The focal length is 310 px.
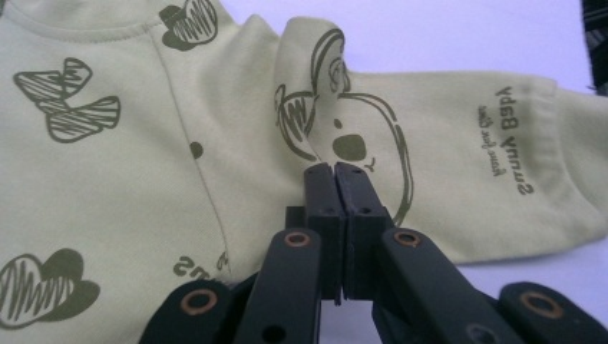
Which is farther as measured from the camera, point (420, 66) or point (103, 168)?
point (420, 66)

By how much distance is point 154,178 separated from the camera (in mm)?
116

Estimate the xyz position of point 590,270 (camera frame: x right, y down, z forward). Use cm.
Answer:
(11.4, 3.9, 12.3)

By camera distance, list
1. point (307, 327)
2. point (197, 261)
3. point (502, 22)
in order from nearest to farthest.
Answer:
point (307, 327) < point (197, 261) < point (502, 22)

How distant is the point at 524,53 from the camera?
0.566 ft

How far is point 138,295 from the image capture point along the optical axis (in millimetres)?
102

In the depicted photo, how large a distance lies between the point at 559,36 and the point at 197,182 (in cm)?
21.8

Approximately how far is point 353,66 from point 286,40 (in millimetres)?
42

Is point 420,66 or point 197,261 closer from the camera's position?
point 197,261

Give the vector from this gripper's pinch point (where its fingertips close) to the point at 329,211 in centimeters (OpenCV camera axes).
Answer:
(-0.2, 0.3, -3.4)

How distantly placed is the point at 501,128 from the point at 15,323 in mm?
197

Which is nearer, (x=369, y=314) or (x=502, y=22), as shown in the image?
(x=369, y=314)

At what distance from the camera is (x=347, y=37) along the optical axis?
163mm

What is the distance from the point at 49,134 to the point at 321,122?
0.355ft

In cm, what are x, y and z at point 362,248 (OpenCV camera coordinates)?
(1.4, 1.9, 7.6)

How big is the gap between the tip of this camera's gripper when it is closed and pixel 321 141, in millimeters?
29

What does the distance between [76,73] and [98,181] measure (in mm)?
53

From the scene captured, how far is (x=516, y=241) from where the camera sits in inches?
4.91

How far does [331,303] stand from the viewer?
0.11 m

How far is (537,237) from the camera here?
12.6 cm

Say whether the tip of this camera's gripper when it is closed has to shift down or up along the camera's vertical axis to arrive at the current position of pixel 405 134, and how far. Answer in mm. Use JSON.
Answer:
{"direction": "up", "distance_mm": 24}

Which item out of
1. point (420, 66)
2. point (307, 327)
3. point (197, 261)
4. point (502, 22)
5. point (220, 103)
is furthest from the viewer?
point (502, 22)

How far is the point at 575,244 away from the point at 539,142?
0.04 metres

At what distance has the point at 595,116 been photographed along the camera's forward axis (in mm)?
130

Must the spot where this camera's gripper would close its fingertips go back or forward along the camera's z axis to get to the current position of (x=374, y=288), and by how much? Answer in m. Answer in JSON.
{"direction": "back", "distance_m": 0.036}

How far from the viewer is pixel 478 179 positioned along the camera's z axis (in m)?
0.14

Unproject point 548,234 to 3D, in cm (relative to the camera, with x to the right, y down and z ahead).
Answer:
(9.9, 2.5, 12.5)
